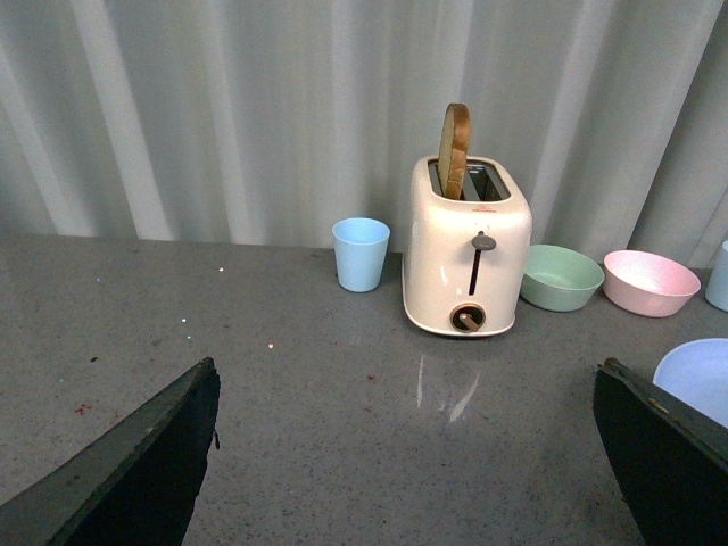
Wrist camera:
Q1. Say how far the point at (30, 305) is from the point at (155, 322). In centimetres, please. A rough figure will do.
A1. The point at (30, 305) and the point at (155, 322) sit about 17cm from each other.

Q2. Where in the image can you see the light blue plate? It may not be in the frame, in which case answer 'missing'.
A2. (696, 381)

